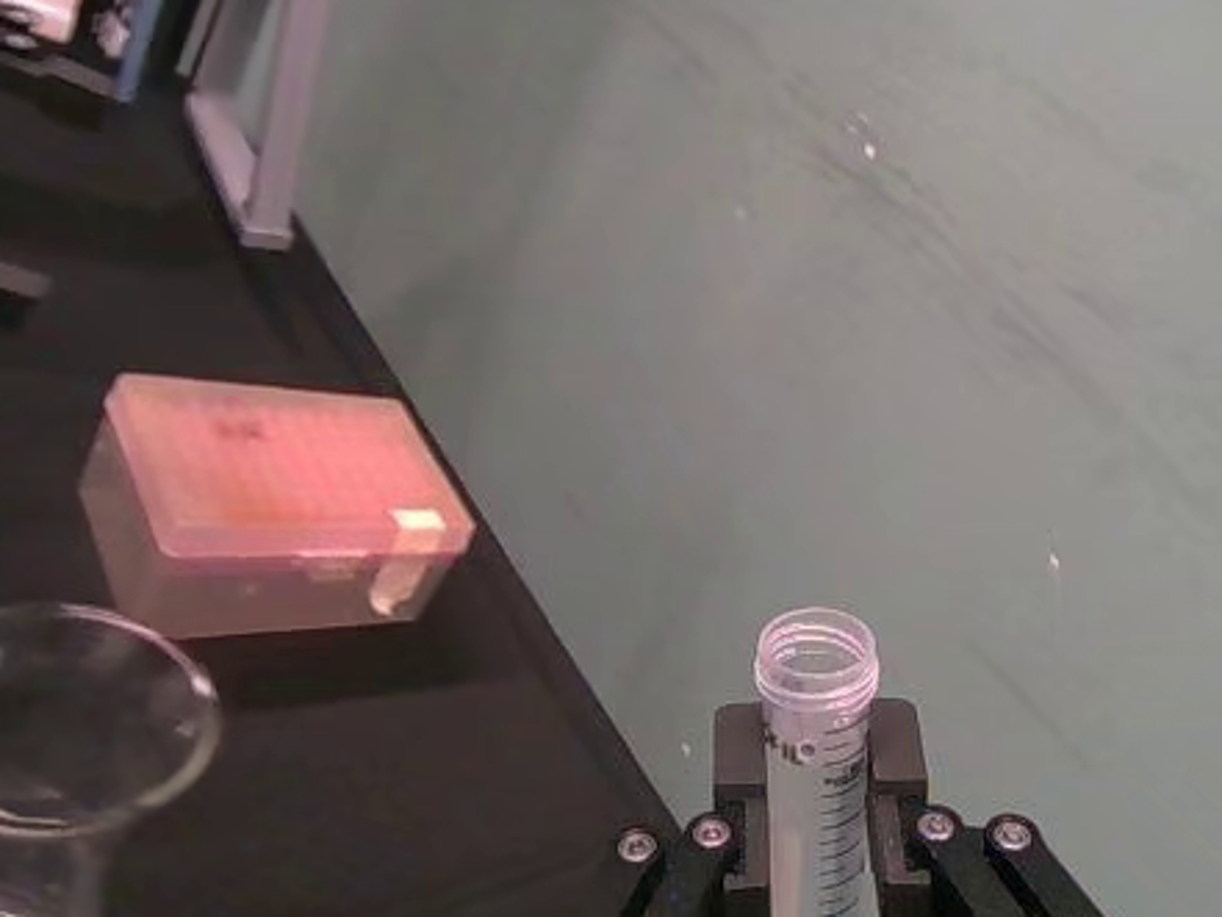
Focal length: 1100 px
Q: Looking at the picture, what's the actual width of the pink tip box?
A: 9.2 cm
Q: Please tell me how long the pink tip box is.
A: 13.9 cm
Q: When you look at this picture and think about how far things are from the camera, which would you say is nearer, the test tube at x=816, y=669 or the pink tip box?
A: The test tube
